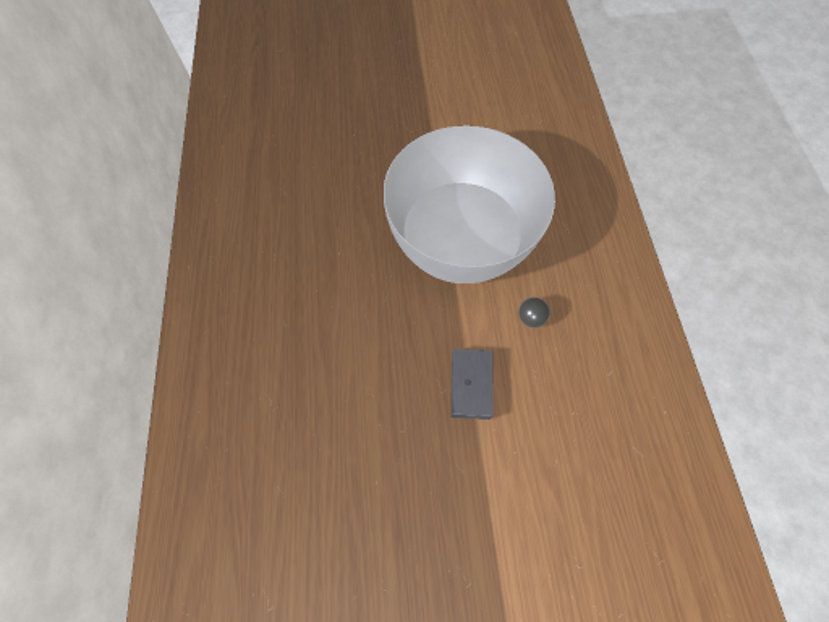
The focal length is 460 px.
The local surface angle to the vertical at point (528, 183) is 13°.
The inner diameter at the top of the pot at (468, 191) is 215 millimetres.
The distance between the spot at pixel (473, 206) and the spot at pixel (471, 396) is 290 millimetres.
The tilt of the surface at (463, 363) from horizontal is 0°.
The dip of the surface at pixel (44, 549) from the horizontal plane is 90°.
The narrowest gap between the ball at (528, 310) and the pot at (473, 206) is 44 millimetres.
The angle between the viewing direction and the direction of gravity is 23°.
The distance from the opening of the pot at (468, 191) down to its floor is 91 millimetres.
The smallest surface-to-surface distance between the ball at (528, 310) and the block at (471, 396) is 59 millimetres.
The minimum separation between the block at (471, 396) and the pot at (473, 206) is 88 millimetres.
